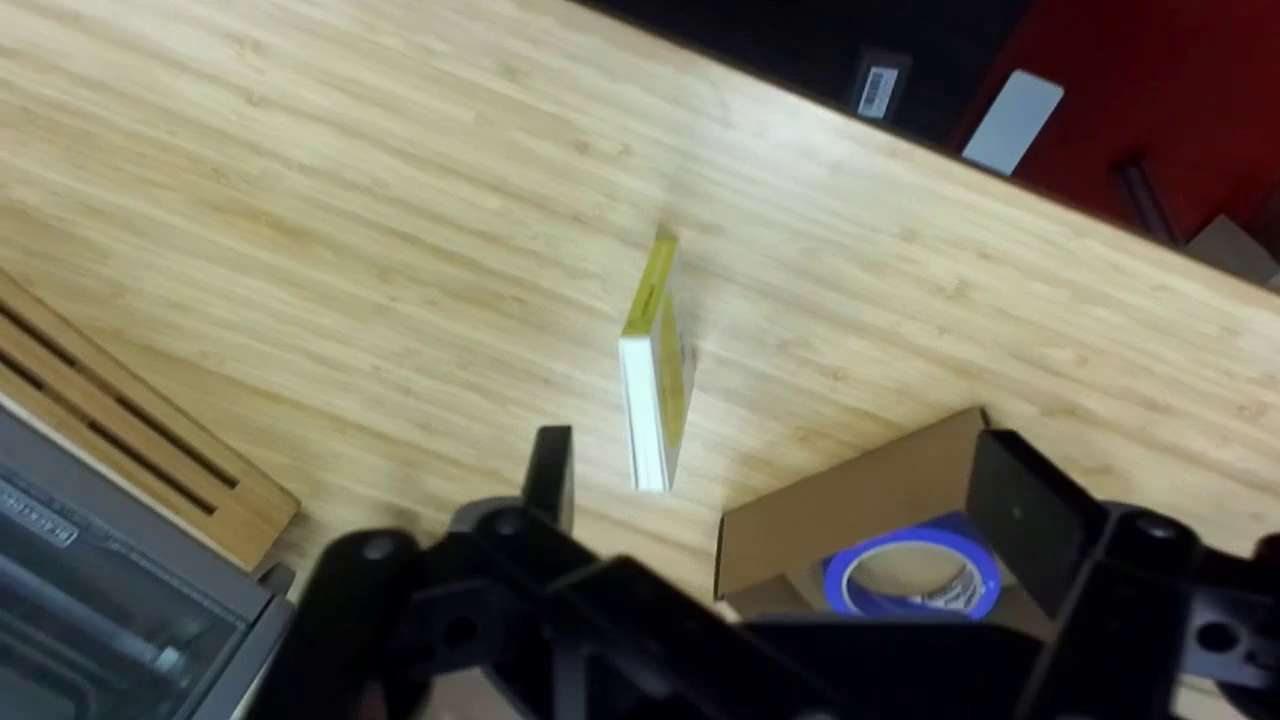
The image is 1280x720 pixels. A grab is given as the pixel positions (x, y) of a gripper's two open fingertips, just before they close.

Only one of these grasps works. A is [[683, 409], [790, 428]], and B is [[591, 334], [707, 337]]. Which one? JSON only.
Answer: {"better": "B", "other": "finger_hits_object"}

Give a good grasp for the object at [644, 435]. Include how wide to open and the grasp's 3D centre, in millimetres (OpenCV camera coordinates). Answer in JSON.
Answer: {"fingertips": [[613, 382], [693, 383]], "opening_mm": 38, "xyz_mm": [6, 9, 344]}

